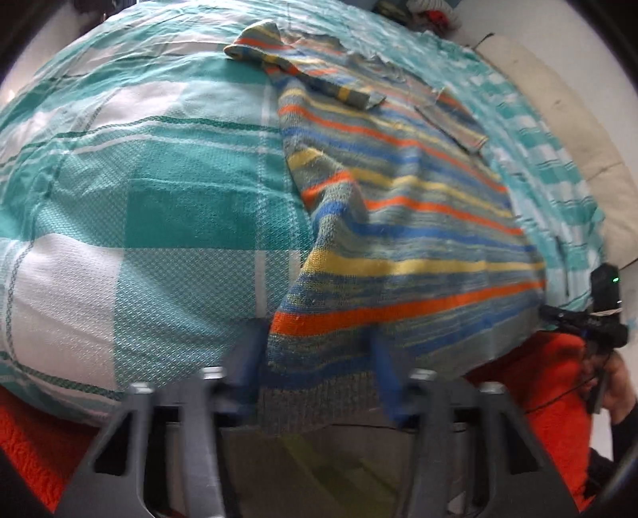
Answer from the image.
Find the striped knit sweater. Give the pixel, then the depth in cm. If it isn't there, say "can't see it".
(398, 207), 15.8 cm
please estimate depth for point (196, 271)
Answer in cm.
10.0
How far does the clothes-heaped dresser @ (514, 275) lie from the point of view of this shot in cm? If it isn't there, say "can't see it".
can't see it
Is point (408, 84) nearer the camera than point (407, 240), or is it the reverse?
point (407, 240)
